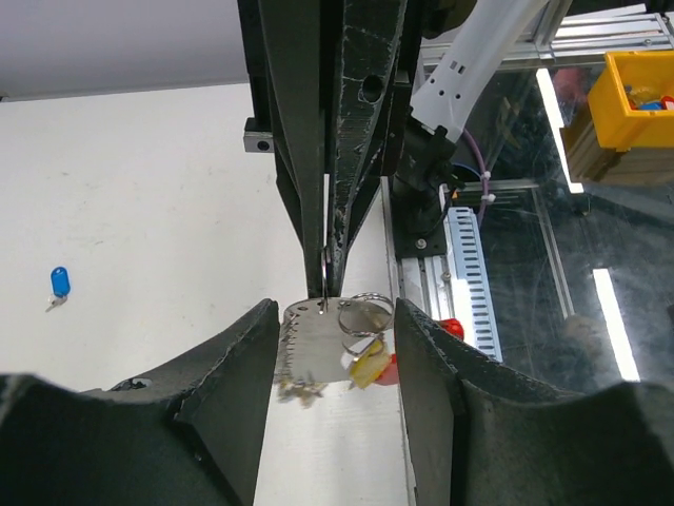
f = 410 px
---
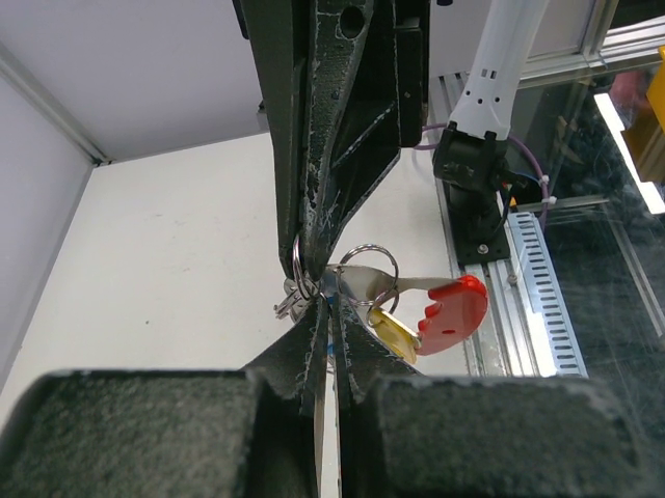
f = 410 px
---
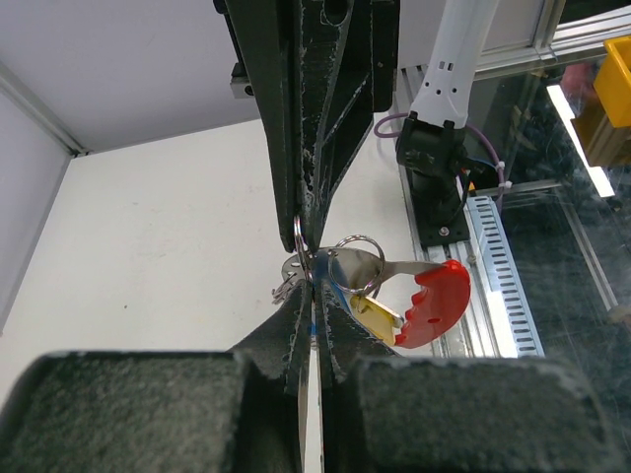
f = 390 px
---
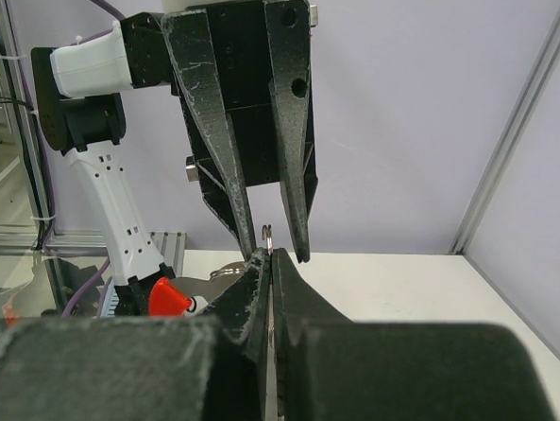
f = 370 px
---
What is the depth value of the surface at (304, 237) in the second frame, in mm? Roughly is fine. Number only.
131

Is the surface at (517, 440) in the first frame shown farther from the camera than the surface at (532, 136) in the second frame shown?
no

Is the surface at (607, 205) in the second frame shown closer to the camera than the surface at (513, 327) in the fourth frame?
yes

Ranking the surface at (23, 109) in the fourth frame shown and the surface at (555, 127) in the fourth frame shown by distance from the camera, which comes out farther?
surface at (555, 127) in the fourth frame shown

